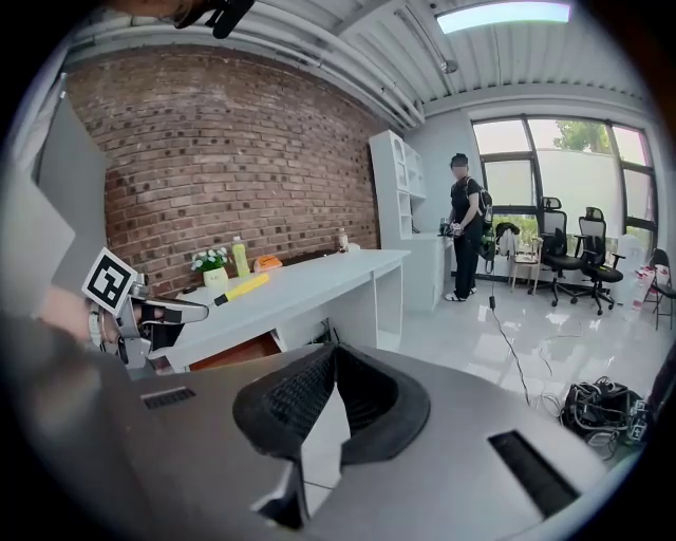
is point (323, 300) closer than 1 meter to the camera yes
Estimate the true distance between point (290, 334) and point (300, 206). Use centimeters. 88 centimeters
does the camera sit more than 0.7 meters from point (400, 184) yes
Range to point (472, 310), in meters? 1.34 meters
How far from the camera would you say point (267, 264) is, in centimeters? 87 centimeters
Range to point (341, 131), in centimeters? 127 centimeters
